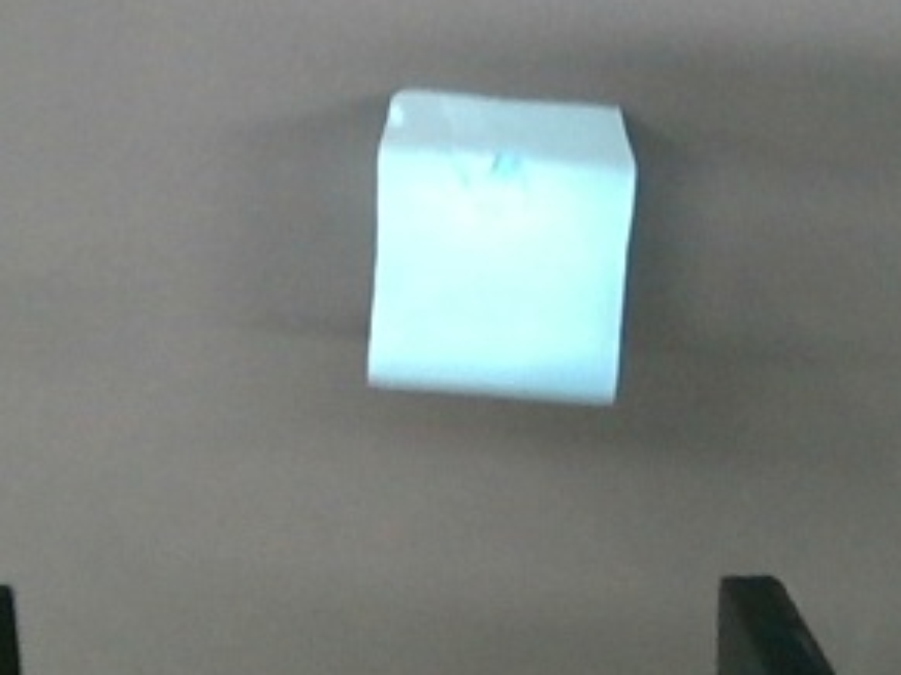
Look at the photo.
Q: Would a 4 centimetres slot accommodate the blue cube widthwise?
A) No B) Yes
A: A
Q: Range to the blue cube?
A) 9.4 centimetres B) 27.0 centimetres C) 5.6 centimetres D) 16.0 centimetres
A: B
